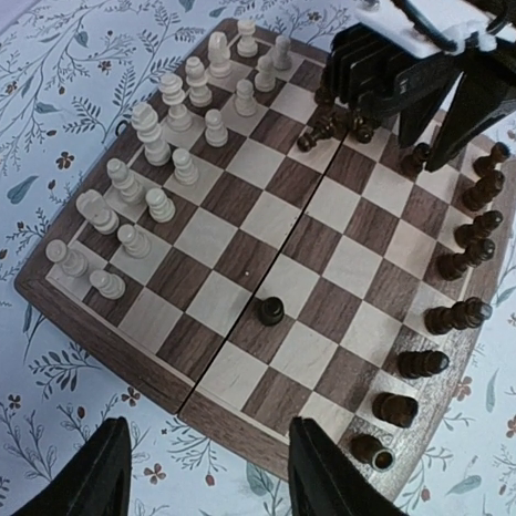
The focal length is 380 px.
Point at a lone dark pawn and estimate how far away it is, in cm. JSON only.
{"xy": [269, 310], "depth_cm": 20.6}
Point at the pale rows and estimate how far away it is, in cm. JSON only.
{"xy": [153, 148], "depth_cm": 23.8}
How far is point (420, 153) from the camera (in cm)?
22.3
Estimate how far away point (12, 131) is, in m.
0.313
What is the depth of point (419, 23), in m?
0.106
